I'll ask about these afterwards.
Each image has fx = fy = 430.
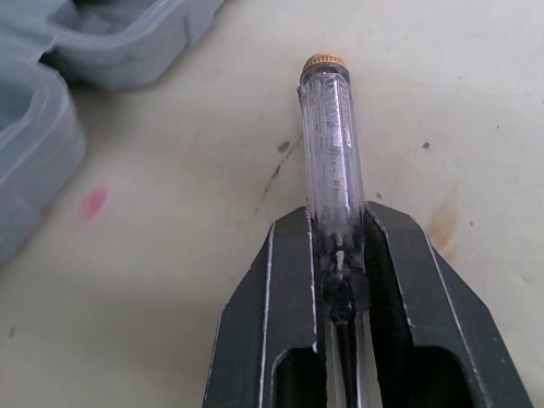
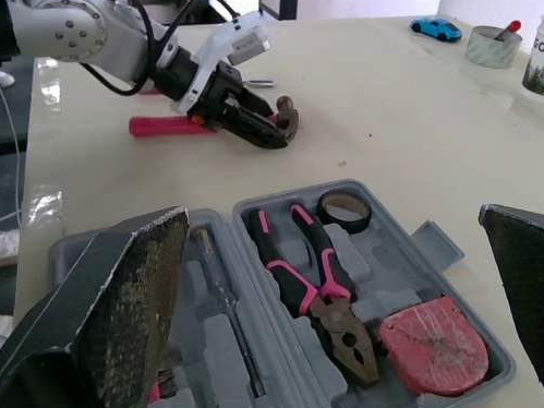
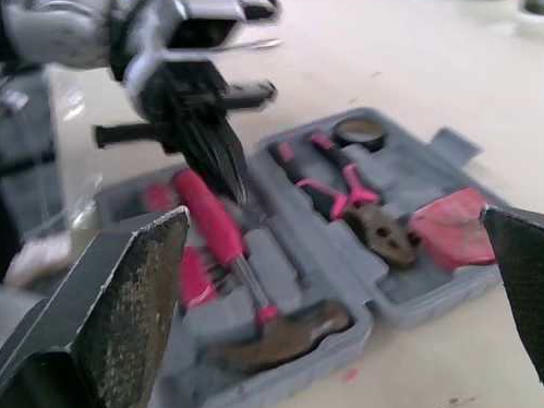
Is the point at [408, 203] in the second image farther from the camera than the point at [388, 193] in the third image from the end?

Yes

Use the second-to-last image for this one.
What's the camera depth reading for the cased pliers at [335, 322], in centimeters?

About 26 centimetres

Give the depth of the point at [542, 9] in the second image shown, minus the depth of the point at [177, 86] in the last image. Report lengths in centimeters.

40 centimetres

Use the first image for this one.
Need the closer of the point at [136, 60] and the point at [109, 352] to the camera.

The point at [109, 352]

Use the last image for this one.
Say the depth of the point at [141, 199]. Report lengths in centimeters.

About 32 centimetres

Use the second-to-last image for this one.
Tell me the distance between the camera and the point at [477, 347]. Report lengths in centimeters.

About 24 centimetres

